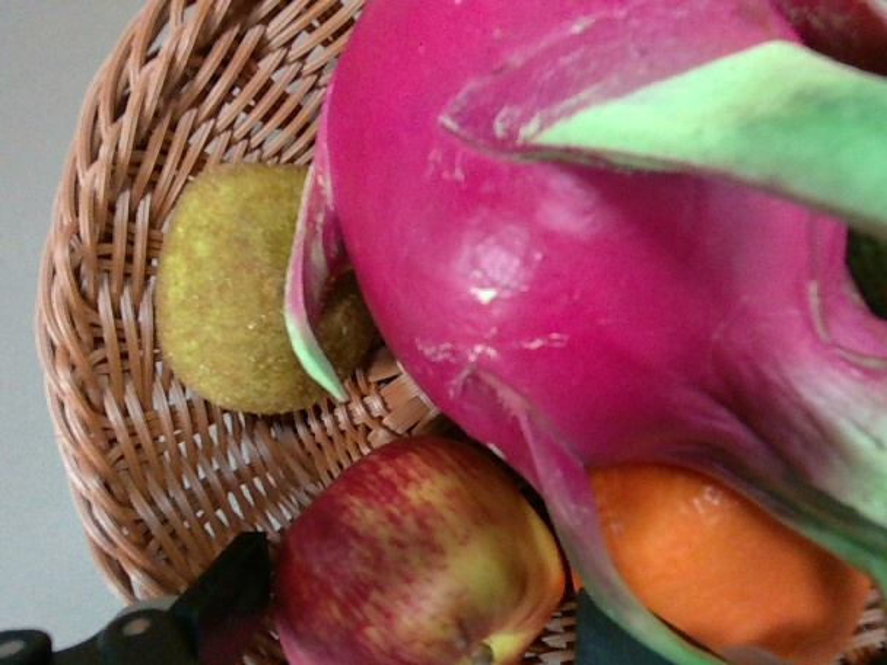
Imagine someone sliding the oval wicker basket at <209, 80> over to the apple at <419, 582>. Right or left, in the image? right
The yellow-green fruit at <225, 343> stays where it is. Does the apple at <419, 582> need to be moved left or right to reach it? left
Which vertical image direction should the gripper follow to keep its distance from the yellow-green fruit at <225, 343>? down
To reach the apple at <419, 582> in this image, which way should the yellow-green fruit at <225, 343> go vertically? down
